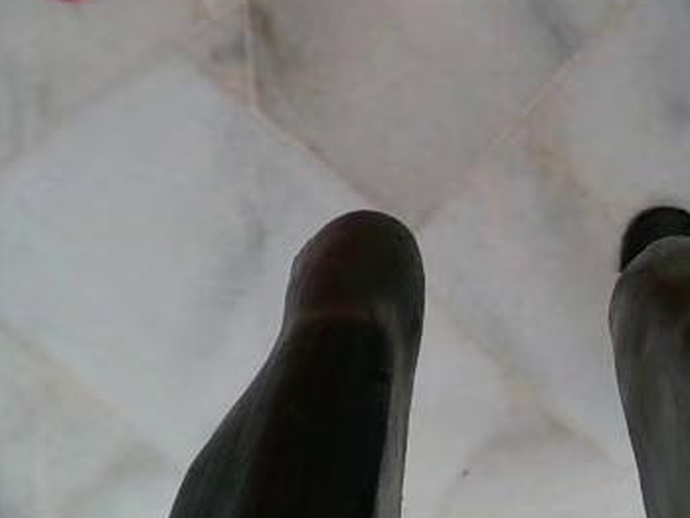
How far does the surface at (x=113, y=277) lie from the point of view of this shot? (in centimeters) 74.0 cm
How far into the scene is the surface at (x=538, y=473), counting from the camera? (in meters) 0.646 m
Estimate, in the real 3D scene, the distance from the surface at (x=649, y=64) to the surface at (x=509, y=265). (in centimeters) 19.8 cm
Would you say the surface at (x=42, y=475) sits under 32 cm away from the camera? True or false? false
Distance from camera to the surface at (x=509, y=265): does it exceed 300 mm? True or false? true
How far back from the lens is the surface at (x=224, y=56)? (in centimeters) 69.9 cm
